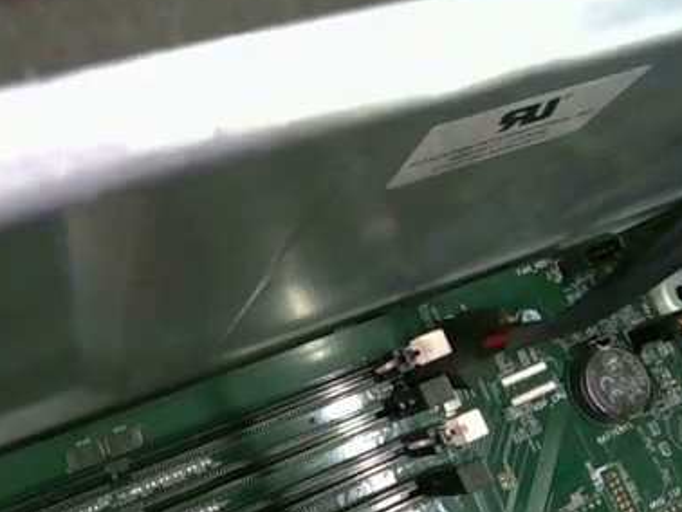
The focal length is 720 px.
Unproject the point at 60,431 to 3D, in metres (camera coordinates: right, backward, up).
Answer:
(-0.064, -0.157, -0.040)

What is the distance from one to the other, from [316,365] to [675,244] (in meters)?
0.085

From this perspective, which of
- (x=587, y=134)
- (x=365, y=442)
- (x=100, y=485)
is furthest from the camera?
(x=365, y=442)

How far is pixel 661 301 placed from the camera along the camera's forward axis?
238 mm

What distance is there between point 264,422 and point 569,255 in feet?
0.343

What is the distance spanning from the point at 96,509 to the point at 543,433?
0.384 feet

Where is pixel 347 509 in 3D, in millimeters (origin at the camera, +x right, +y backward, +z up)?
(1, -171, -61)

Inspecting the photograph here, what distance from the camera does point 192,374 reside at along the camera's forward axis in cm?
16.7

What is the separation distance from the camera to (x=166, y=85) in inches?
1.12

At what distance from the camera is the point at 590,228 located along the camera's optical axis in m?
0.214

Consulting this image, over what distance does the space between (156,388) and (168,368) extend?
0.61 inches

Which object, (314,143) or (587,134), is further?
(587,134)

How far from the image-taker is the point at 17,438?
152mm

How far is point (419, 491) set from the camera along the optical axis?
0.581ft

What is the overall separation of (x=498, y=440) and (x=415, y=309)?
4.1 centimetres

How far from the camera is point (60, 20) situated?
2.8 cm

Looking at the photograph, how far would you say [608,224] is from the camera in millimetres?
217

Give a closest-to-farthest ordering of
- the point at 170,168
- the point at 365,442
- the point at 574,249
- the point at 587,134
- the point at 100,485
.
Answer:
the point at 170,168 < the point at 587,134 < the point at 100,485 < the point at 365,442 < the point at 574,249

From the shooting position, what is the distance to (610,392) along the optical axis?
200 millimetres

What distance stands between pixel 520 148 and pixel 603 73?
0.065 metres

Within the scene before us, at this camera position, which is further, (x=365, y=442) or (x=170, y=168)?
(x=365, y=442)

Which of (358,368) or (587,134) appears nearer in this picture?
(587,134)

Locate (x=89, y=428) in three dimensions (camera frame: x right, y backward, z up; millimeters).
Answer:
(-58, -160, -40)
